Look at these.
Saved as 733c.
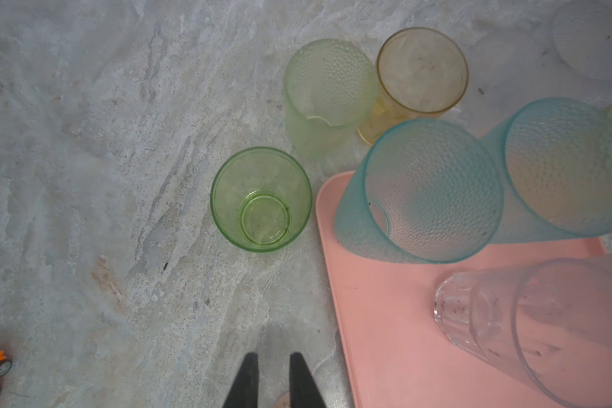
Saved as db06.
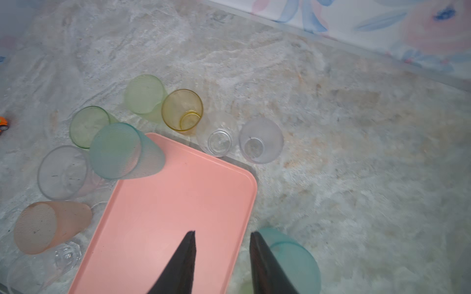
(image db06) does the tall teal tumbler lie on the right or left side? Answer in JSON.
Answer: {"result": "left"}
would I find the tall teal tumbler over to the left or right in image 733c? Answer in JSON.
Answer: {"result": "right"}
